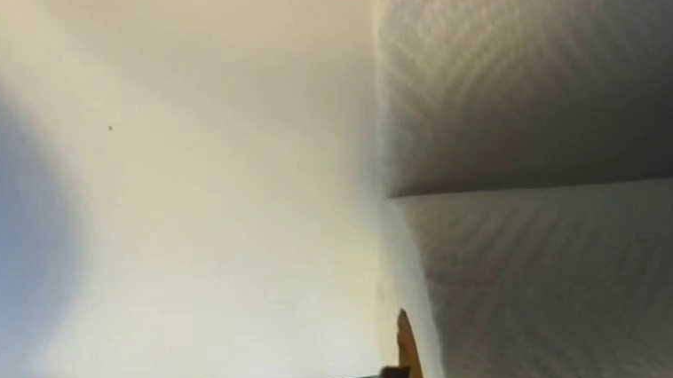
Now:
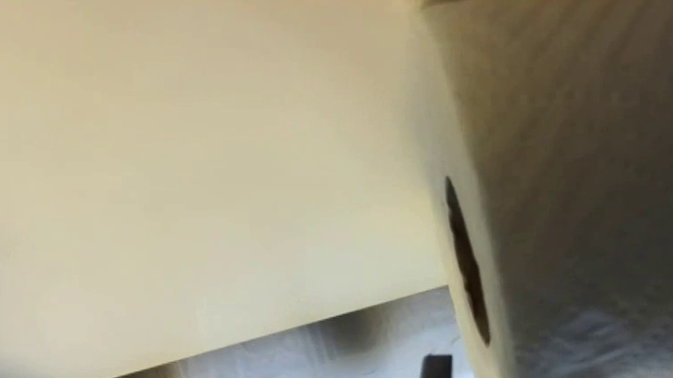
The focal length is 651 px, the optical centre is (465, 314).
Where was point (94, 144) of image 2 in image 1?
[233, 202]
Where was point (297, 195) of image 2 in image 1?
[351, 267]
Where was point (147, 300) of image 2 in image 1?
[202, 338]
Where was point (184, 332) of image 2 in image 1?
[214, 374]
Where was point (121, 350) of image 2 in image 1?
out of view
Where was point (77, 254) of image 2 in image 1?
[173, 287]
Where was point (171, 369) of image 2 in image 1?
out of view
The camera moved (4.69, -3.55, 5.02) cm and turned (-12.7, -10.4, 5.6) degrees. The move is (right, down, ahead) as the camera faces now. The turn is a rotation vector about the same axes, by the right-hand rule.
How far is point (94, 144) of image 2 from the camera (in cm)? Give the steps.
Same point in image 1: (233, 202)
Lens distortion: small
With the camera's turn undone = (233, 202) rotated by (12.7, 10.4, -5.6) degrees = (333, 73)
Disparity in x = 333 - 94 = 239 px
Pixels from centre = 333 - 465 = -132 px
Depth = (focal length * move right - pixels from centre * move ahead) / disparity = (651 * 4.69 - (-132) * 5.02) / 239 = (3053.19 - (-662.64)) / 239 = 3715.83 / 239 = 15.5 cm
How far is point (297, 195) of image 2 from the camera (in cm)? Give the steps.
Same point in image 1: (351, 267)
Lens distortion: small
With the camera's turn undone = (351, 267) rotated by (12.7, 10.4, -5.6) degrees = (457, 125)
Disparity in x = 457 - 297 = 160 px
Pixels from centre = 457 - 465 = -8 px
Depth = (focal length * move right - pixels from centre * move ahead) / disparity = (651 * 4.69 - (-8) * 5.02) / 160 = (3053.19 - (-40.16)) / 160 = 3093.35 / 160 = 19.3 cm
